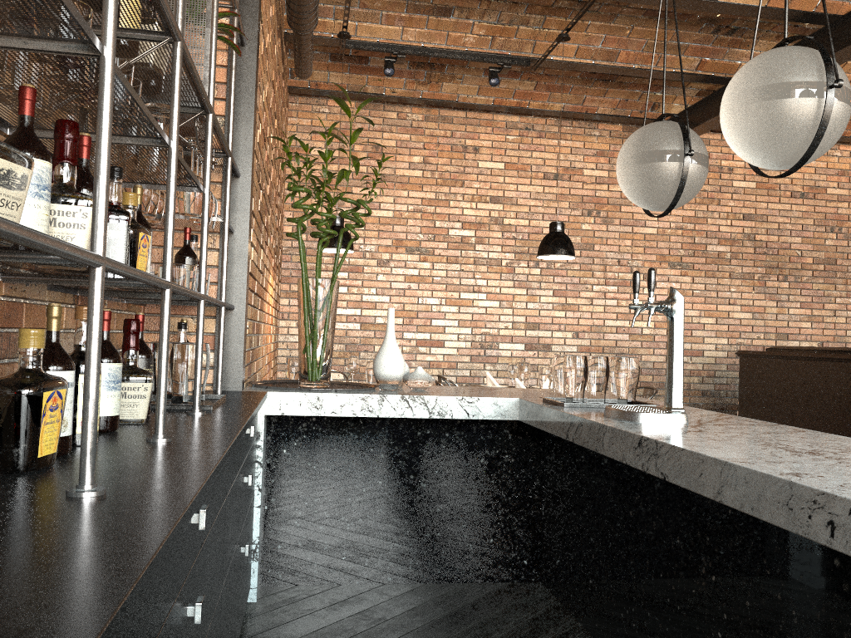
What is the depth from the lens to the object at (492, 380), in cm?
620.7
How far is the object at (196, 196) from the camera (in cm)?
259.1
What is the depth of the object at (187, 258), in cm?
290.7
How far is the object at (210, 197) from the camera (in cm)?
269.3
